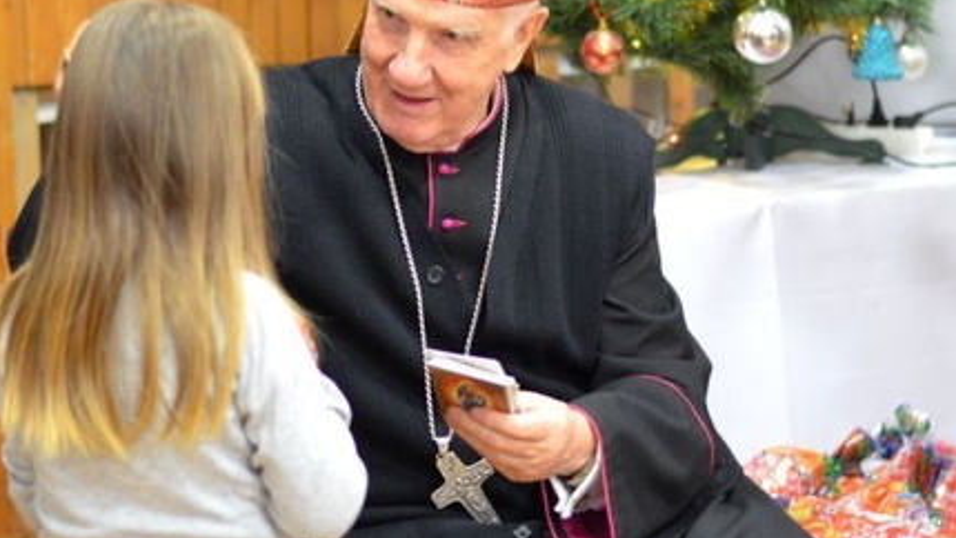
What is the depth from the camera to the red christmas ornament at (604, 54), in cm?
344.1
